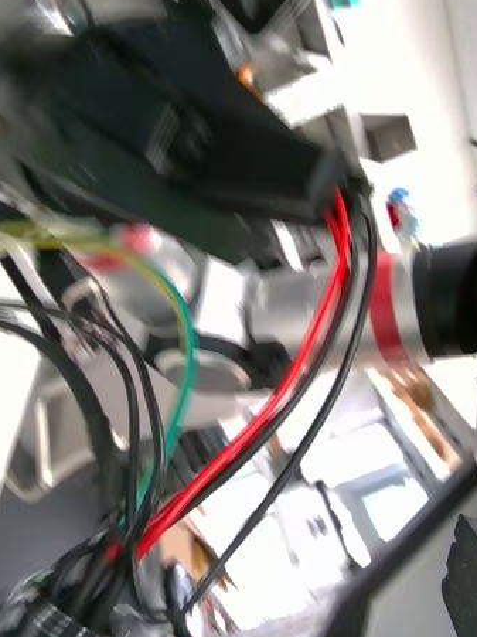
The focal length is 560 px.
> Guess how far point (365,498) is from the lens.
The camera is 3700 millimeters from point (365,498).
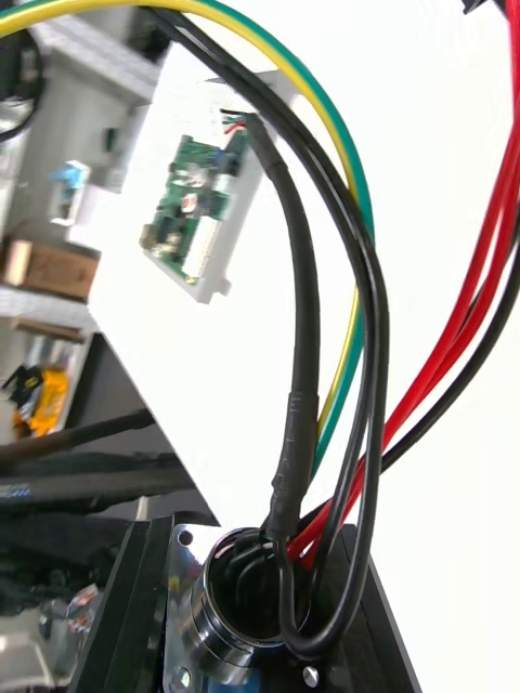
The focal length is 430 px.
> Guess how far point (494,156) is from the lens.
The camera is 344 millimeters from point (494,156).
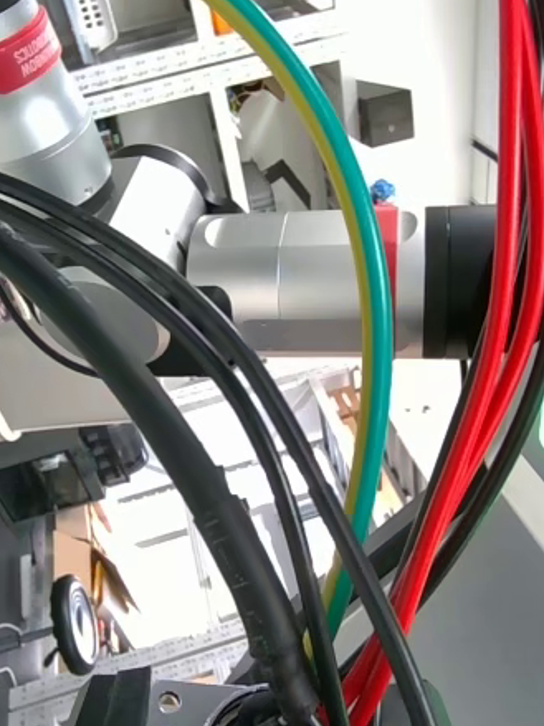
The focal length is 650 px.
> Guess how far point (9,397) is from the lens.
The camera is 1258 millimeters from point (9,397).
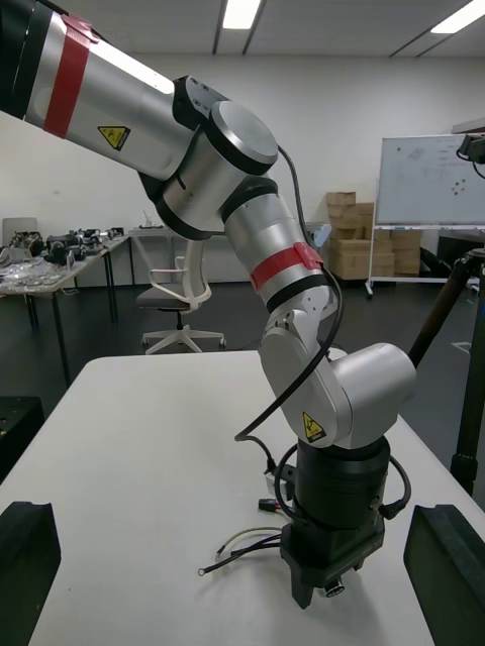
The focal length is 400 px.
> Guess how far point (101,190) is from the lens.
The camera is 4641 millimeters from point (101,190).
